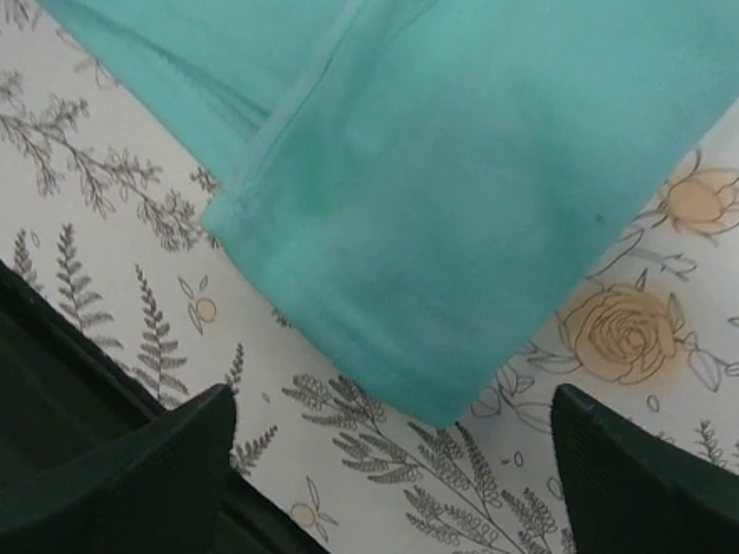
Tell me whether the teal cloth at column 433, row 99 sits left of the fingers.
No
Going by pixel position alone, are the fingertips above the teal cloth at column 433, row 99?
No
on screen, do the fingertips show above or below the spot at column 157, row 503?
Above
